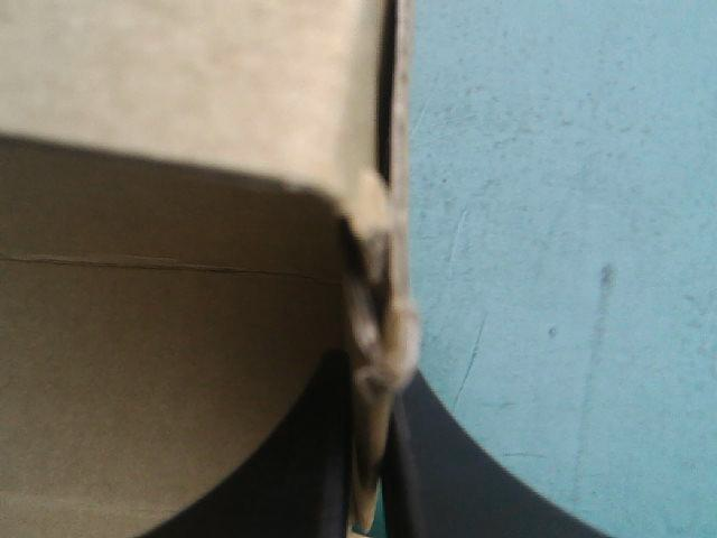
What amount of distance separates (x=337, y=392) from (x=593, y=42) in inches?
10.29

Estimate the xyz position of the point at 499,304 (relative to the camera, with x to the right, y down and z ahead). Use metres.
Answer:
(0.066, 0.029, 0.258)

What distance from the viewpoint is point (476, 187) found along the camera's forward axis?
26.9 centimetres

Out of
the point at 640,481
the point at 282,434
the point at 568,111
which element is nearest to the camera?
the point at 282,434

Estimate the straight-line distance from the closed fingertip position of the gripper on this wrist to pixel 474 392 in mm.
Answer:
141

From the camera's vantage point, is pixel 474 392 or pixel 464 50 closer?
pixel 474 392

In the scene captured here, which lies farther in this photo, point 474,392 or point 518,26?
point 518,26

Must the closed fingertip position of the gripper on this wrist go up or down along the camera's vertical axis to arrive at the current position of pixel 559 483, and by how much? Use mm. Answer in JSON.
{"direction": "down", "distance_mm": 72}

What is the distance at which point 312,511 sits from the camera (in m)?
0.064

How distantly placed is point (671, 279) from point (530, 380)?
0.273 feet

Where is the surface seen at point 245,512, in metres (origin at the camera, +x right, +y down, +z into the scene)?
(-0.013, 0.031, 0.064)

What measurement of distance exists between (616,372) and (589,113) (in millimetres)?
126

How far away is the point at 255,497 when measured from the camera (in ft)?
0.222

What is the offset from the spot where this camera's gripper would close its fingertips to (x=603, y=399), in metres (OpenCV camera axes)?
(0.109, 0.038, 0.128)

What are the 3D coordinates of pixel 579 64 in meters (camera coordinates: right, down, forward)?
(0.113, -0.091, 0.284)

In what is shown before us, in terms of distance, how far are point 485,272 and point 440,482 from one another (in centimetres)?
19.7

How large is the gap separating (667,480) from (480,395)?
0.289 feet

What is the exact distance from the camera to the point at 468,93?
28.0 centimetres

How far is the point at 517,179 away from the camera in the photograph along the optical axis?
10.65 inches

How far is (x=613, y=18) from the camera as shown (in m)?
0.290

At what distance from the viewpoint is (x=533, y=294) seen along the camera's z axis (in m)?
0.259

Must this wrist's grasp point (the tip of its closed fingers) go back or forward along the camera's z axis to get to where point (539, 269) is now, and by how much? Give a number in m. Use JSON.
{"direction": "forward", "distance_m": 0.139}

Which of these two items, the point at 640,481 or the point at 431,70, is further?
the point at 431,70

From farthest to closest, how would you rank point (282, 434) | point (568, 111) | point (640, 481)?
point (568, 111) > point (640, 481) > point (282, 434)

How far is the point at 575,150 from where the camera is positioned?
0.274m

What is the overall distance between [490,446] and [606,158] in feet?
0.487

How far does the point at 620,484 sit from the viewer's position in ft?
0.798
